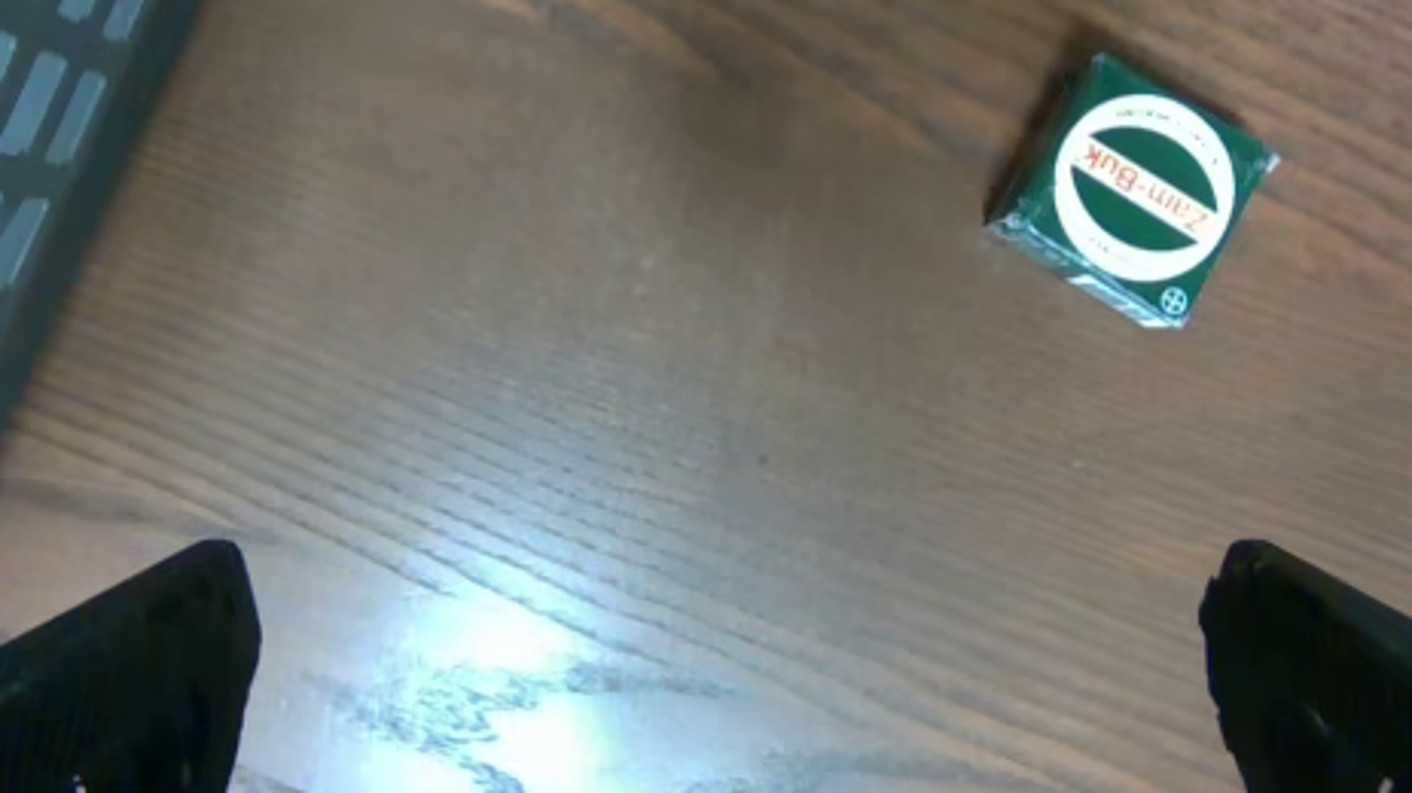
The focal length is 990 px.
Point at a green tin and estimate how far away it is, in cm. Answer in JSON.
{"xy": [1123, 205], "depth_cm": 29.6}
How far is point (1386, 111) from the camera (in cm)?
32.9
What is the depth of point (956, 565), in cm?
31.2
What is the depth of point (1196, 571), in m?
0.315
